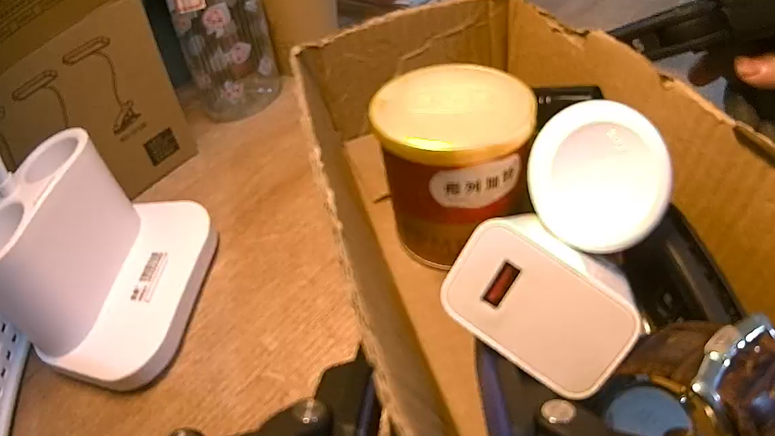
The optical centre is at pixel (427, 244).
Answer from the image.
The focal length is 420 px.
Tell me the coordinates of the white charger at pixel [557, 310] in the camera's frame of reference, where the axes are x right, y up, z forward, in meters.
0.030, -0.019, 0.092

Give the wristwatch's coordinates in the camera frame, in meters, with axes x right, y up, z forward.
0.057, -0.030, 0.056

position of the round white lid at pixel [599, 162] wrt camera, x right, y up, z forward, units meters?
0.042, 0.016, 0.094

